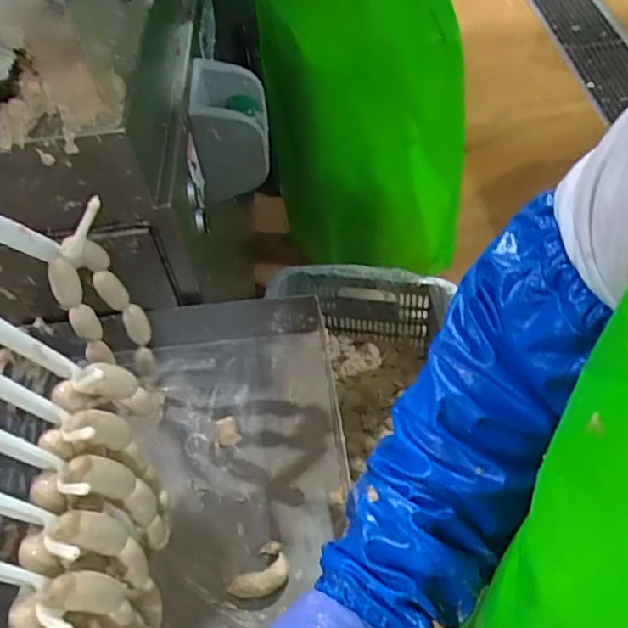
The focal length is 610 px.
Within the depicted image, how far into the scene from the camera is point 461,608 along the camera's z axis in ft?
1.252

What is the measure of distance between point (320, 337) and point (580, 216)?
554mm

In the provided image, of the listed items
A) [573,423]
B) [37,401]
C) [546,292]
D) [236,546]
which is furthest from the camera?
[236,546]

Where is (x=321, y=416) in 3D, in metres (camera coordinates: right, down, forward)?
(0.009, 0.129, 0.767)

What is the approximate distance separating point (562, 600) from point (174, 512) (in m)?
0.546

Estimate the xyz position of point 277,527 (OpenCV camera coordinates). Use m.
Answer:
(-0.042, 0.240, 0.685)

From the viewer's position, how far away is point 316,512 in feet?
2.276

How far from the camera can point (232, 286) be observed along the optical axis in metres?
1.714

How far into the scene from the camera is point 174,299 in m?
0.785

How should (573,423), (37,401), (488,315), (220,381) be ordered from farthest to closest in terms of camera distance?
1. (220,381)
2. (37,401)
3. (488,315)
4. (573,423)

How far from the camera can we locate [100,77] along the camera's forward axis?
60.8 centimetres

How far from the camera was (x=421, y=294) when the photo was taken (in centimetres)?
110.4

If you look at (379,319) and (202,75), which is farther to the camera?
(379,319)

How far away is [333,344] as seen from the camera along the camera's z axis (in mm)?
1186

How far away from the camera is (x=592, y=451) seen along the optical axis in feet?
0.811

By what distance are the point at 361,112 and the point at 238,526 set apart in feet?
2.829

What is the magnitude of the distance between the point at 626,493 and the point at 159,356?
2.323 feet

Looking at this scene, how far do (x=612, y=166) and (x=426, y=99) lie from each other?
103.2cm

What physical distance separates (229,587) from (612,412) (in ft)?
1.706

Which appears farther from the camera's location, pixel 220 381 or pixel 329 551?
pixel 220 381

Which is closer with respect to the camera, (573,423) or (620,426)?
(620,426)

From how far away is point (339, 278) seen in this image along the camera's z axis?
1.127 meters

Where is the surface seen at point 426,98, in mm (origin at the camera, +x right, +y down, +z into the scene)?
(228, -438, 1233)
